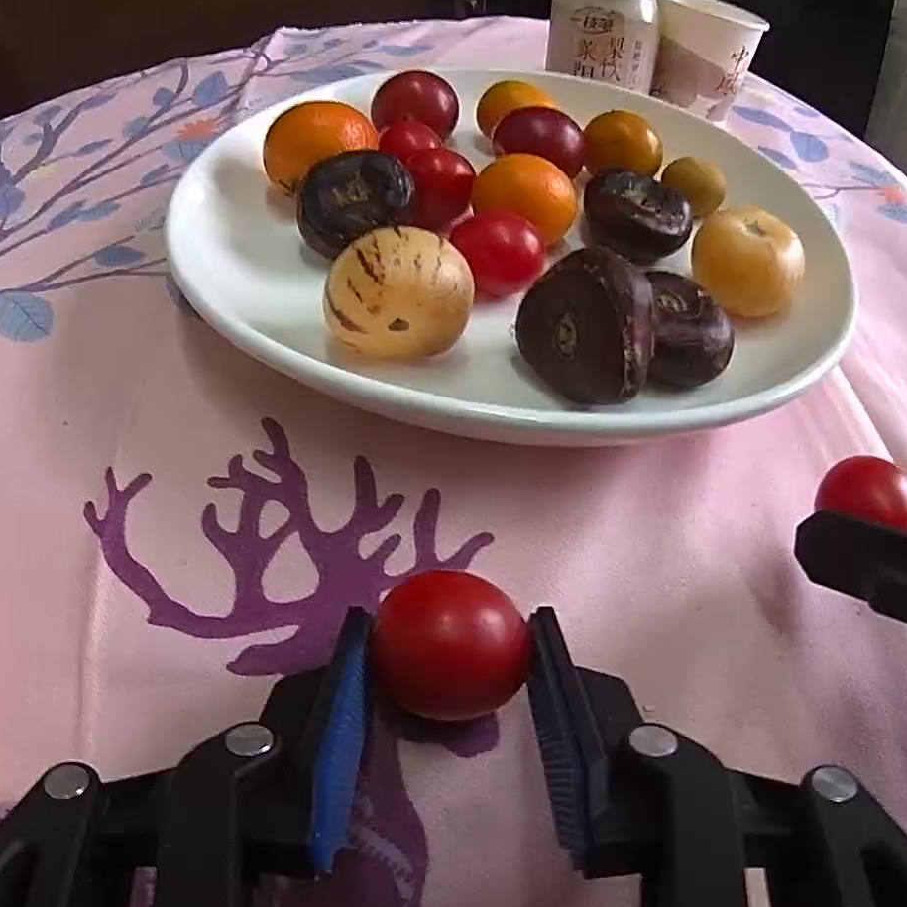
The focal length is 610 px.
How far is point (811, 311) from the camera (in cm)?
17.8
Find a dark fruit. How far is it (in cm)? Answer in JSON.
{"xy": [586, 322], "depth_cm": 14.7}
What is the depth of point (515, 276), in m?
0.182
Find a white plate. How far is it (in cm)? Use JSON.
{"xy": [245, 264], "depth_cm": 19.1}
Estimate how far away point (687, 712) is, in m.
0.127
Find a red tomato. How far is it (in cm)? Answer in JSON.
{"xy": [448, 639], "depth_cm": 10.6}
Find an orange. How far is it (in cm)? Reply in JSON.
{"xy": [531, 187], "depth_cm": 18.9}
